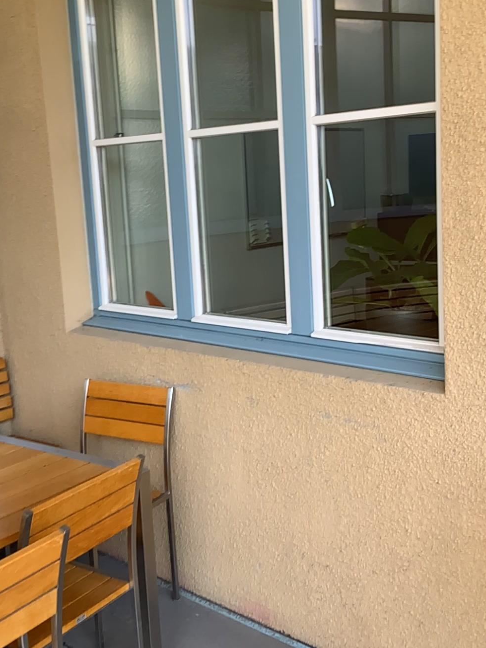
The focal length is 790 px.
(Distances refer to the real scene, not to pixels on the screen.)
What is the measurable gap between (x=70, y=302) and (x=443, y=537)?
1.97 m

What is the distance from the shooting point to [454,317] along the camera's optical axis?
224 centimetres

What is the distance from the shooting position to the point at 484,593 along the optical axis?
7.66 feet

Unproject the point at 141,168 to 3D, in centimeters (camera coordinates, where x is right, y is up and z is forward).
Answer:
(-51, 79, 400)

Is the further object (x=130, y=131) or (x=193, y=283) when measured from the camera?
(x=130, y=131)

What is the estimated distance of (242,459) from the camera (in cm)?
294

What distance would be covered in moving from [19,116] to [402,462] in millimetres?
2288

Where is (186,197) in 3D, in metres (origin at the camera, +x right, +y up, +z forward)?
(-0.22, 0.49, 3.07)

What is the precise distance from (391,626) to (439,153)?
1.50m

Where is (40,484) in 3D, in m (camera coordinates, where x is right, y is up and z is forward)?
(-0.61, -0.49, 2.46)

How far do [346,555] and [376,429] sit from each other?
478mm

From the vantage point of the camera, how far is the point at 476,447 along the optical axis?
2265 mm

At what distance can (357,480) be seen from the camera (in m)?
2.59

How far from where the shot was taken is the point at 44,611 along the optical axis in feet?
6.32

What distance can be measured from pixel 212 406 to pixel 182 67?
131cm

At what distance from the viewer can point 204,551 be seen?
3.18 meters

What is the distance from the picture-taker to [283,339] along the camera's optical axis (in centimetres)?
283

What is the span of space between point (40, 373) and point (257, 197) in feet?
5.28

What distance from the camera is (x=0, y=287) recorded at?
3.92 meters
